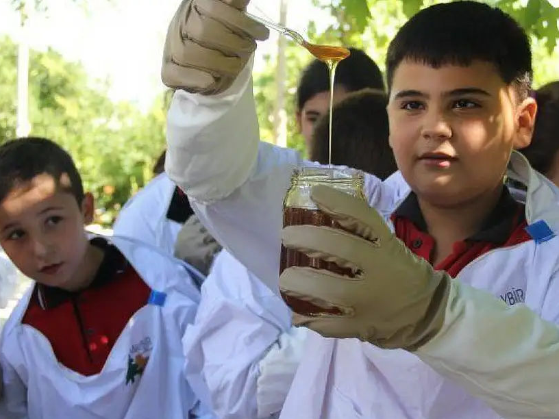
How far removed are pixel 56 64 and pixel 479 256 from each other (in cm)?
1637

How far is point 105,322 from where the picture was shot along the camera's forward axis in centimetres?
259

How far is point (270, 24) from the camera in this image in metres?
1.43

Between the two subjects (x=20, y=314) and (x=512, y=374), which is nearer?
(x=512, y=374)

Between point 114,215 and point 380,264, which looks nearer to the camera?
point 380,264

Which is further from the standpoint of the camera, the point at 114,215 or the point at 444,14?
the point at 114,215

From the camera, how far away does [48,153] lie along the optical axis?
2801 millimetres

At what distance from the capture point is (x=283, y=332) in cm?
217

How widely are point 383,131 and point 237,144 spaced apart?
1.18 meters

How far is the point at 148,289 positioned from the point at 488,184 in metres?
1.48

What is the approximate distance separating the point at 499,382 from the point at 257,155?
0.73 metres

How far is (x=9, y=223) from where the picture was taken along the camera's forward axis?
2554 millimetres

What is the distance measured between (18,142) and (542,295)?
6.99ft

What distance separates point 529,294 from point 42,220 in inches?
69.2

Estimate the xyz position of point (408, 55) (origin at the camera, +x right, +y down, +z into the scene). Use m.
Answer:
(0.28, -0.34, 1.61)

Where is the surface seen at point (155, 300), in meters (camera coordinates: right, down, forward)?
(-0.45, 0.33, 2.63)

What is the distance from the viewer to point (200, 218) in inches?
65.9

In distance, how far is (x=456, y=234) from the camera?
1635 mm

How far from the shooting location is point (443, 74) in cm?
154

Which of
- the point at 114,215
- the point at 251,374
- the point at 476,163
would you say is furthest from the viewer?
the point at 114,215

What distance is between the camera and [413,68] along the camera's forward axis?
1581 millimetres

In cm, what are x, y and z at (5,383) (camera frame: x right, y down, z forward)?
(-95, 60, 248)

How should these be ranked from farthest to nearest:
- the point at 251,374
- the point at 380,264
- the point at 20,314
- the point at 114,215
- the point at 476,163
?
the point at 114,215 → the point at 20,314 → the point at 251,374 → the point at 476,163 → the point at 380,264
